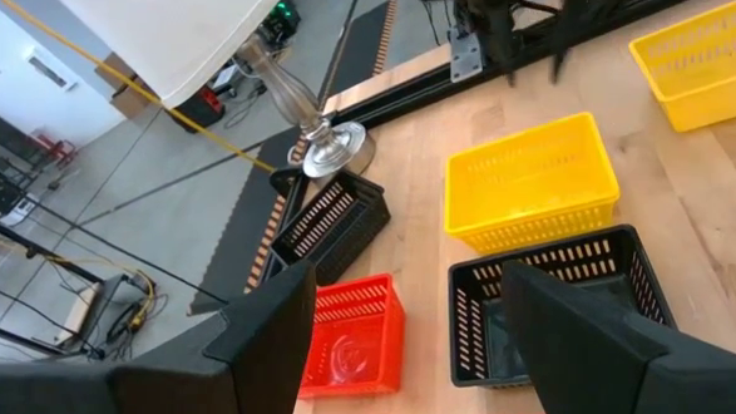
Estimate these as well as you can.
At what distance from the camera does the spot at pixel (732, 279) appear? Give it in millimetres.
The camera is 298 millimetres from the spot at pixel (732, 279).
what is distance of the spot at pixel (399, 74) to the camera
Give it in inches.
The spot at pixel (399, 74) sits about 31 inches away.
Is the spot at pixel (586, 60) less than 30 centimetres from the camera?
No.
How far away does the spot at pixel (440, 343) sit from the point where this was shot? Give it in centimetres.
Close to 39 centimetres.
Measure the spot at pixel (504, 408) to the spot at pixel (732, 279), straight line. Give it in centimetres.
That's roughly 20 centimetres.
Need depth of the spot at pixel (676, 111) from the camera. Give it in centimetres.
It's about 37 centimetres away.
